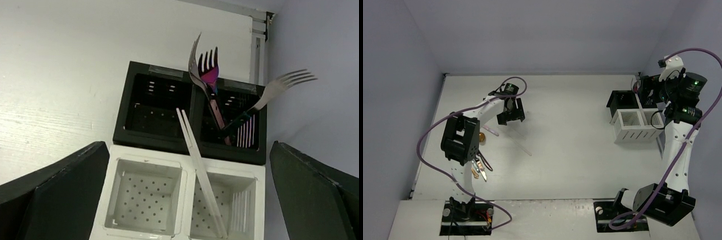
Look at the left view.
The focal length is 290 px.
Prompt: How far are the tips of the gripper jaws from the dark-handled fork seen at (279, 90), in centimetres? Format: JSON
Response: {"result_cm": 24.6}

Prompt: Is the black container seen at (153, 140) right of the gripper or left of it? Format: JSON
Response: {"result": "left"}

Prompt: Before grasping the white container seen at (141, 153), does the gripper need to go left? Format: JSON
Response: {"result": true}

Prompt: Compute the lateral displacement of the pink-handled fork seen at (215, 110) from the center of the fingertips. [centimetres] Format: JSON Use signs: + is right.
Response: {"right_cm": 3.7}

